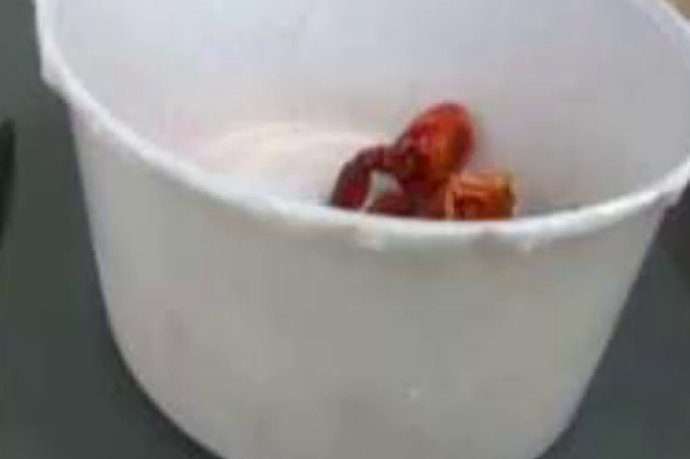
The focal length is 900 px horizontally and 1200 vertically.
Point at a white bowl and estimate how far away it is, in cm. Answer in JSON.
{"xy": [242, 32], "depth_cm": 42.1}
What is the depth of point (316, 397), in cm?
26.9
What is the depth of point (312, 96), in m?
0.435
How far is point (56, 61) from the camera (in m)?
0.267
